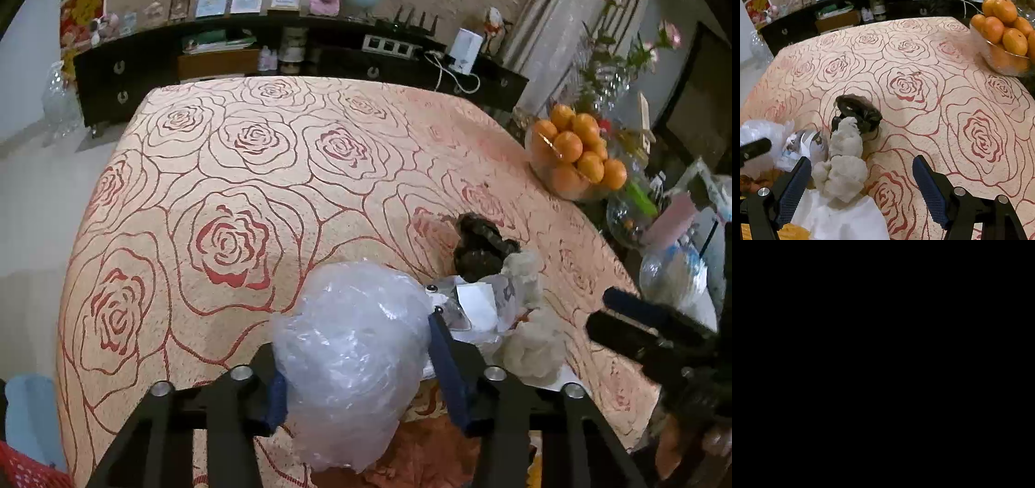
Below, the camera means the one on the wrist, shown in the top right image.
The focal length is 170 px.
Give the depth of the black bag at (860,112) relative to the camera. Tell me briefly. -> Roughly 19.3 cm from the viewpoint.
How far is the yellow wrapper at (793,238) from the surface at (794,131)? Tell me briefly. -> 18.5 cm or so.
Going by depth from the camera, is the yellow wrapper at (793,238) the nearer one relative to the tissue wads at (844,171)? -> Yep
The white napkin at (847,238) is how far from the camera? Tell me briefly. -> Its depth is about 11.5 cm.
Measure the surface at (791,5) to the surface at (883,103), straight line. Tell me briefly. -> ~139.2 cm
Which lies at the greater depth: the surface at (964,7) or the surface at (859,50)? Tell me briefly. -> The surface at (964,7) sits farther back.
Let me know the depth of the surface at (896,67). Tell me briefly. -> Its depth is about 30.8 cm.
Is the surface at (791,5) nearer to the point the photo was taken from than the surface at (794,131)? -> Nope
